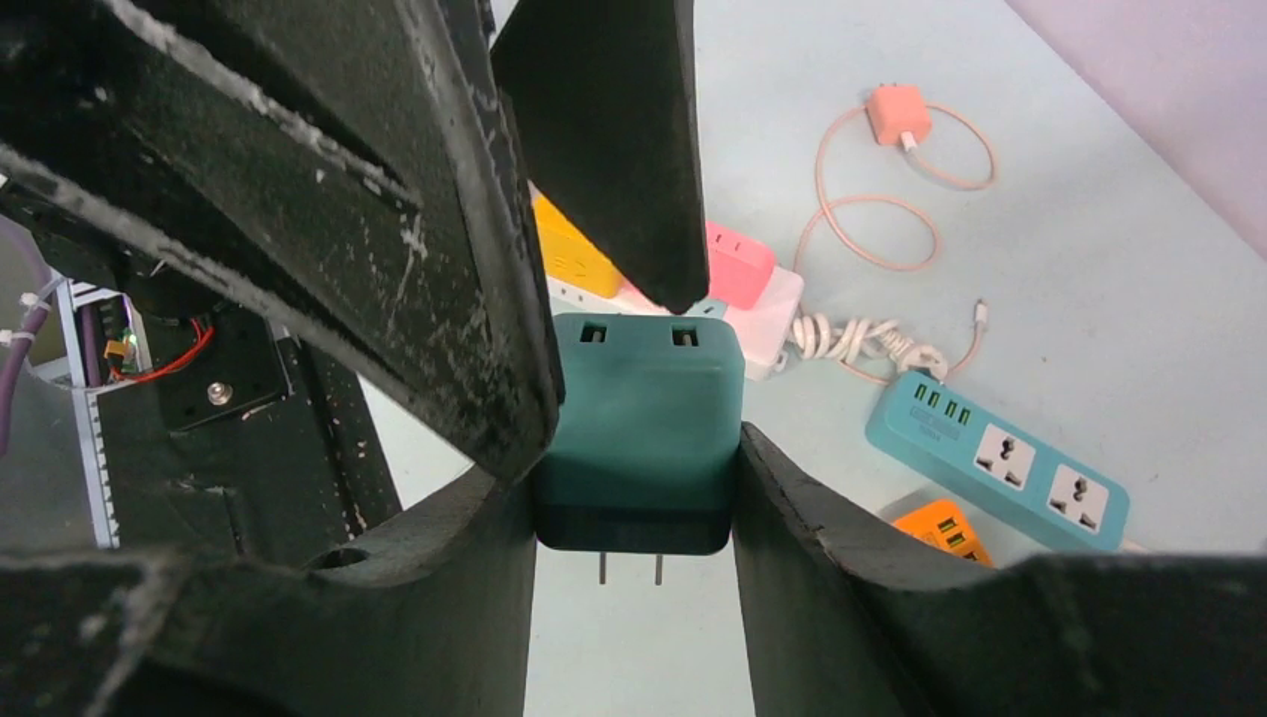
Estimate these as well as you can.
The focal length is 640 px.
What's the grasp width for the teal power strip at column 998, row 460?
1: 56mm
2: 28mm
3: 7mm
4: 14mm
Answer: 1
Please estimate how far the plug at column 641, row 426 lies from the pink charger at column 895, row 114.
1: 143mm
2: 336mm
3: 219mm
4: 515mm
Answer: 4
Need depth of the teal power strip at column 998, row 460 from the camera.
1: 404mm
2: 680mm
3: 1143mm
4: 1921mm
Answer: 1
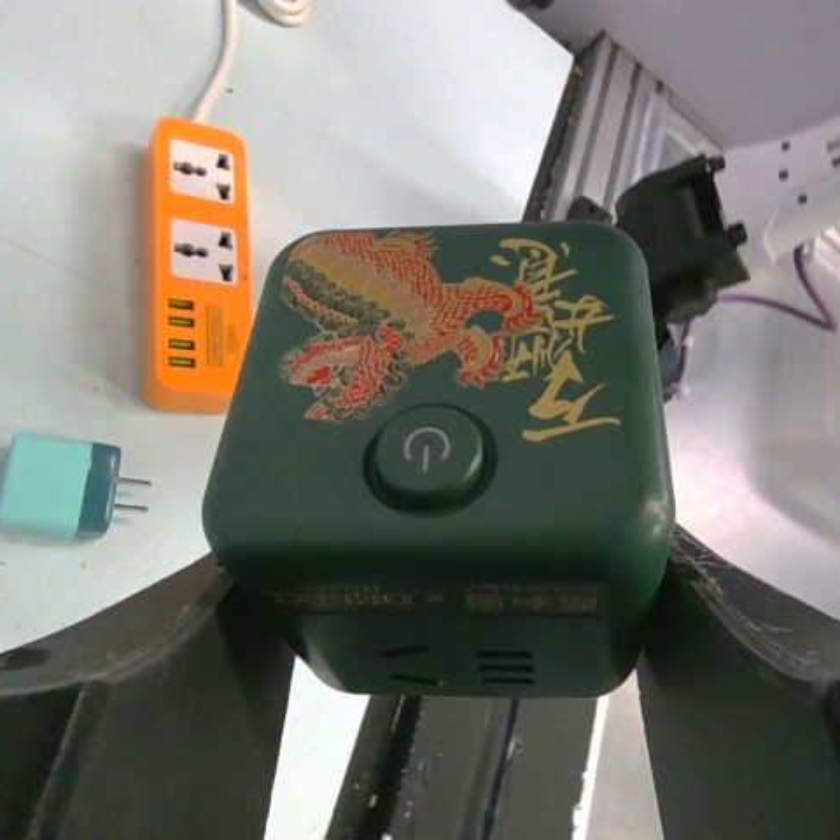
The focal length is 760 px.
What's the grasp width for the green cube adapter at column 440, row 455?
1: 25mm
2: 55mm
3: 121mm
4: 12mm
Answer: 2
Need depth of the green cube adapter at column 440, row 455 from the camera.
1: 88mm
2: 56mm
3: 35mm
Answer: 1
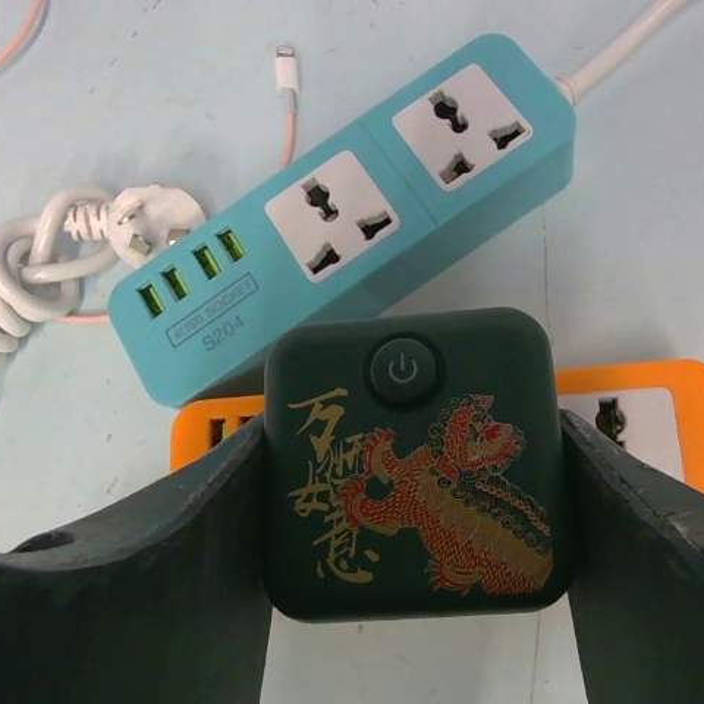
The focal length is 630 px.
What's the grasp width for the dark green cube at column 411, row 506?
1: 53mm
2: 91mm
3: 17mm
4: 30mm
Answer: 1
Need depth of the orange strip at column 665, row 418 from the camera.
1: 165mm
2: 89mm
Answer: 1
